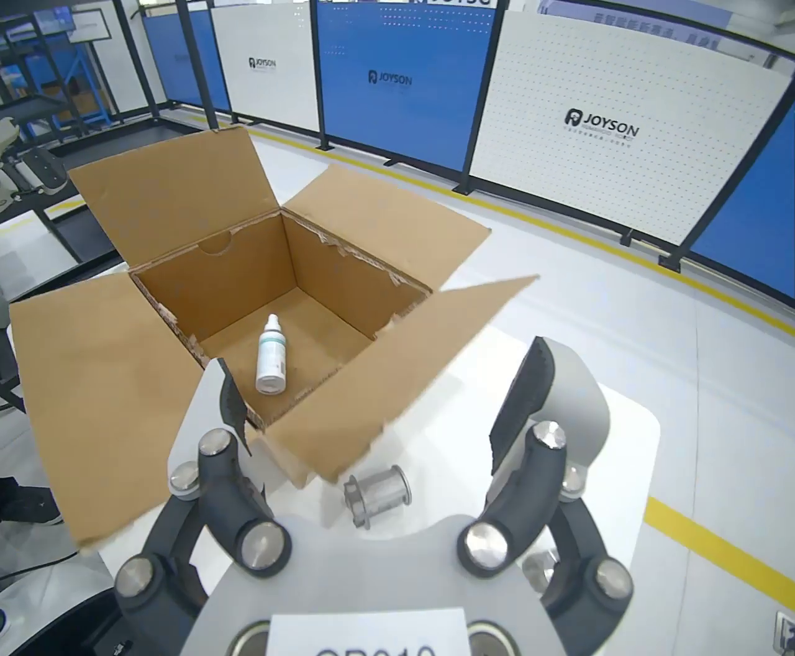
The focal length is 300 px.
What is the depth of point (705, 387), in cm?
120.7
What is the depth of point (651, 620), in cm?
69.9
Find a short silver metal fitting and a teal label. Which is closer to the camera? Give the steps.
Short silver metal fitting: pixel (376, 496), depth ≈ 31.7 cm
Teal label: pixel (271, 362), depth ≈ 40.5 cm
Compare the depths: 31.7 < 40.5
Closer: short silver metal fitting
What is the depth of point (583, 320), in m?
1.431
